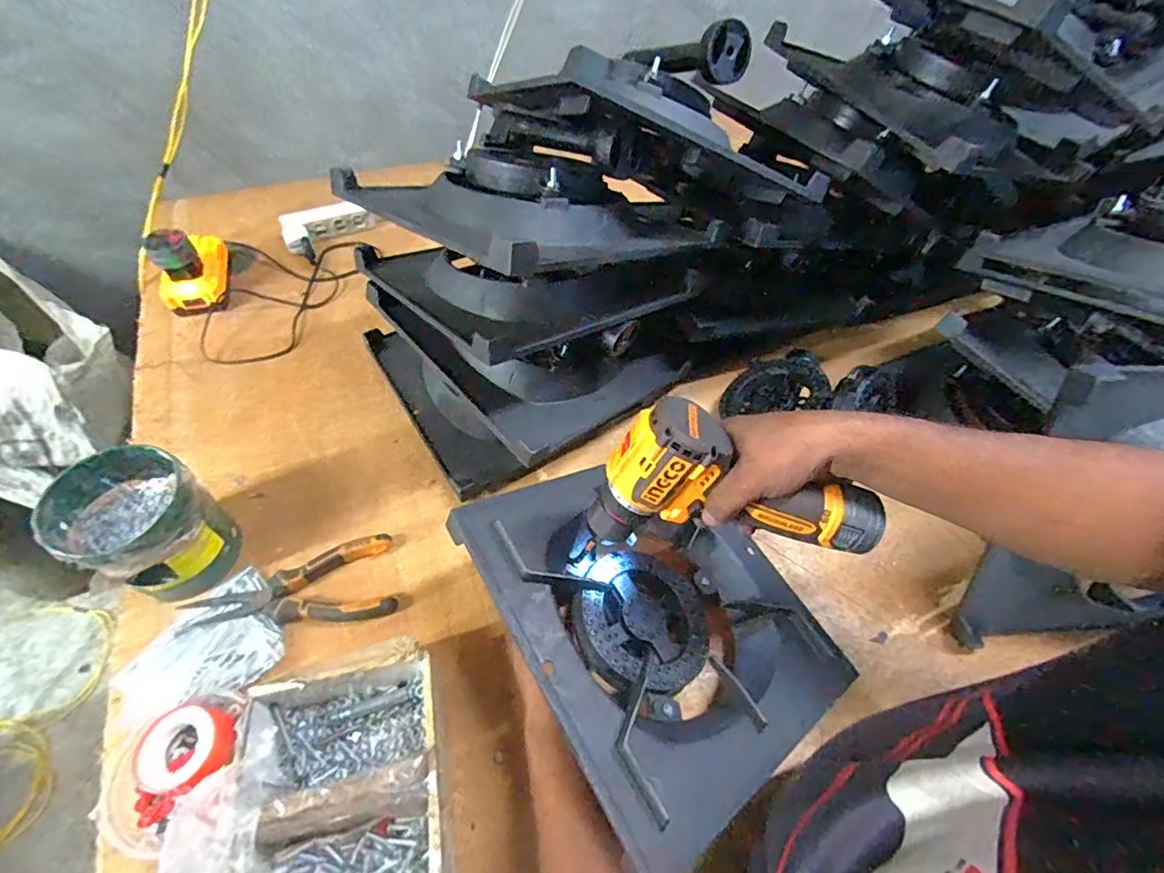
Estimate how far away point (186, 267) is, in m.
0.72
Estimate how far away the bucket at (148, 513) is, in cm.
52.1
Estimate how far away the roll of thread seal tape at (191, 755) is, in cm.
44.3
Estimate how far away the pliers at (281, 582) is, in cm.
54.2
